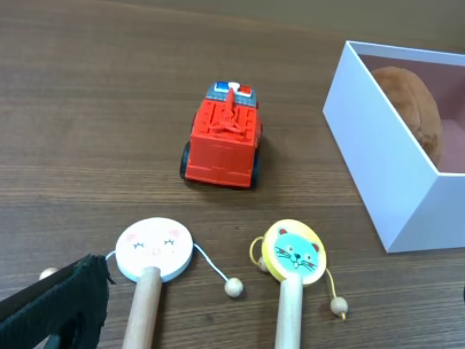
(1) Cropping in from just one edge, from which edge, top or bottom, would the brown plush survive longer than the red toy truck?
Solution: bottom
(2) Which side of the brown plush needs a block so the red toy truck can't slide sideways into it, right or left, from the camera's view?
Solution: left
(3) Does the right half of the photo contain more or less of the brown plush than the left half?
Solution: more
